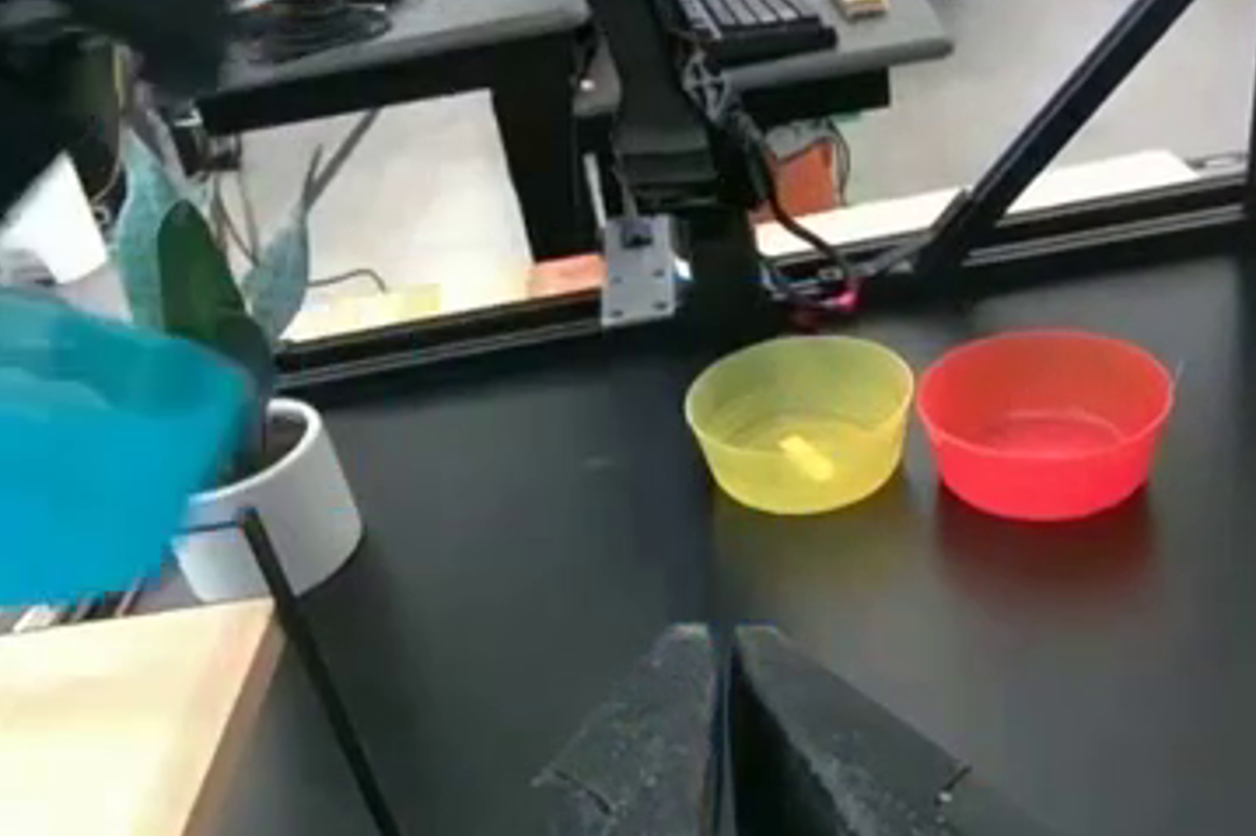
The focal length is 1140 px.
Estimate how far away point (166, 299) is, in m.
0.496
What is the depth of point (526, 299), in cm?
84.6
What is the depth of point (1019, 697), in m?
0.460
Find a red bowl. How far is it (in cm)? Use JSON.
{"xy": [1047, 400], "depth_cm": 60.1}
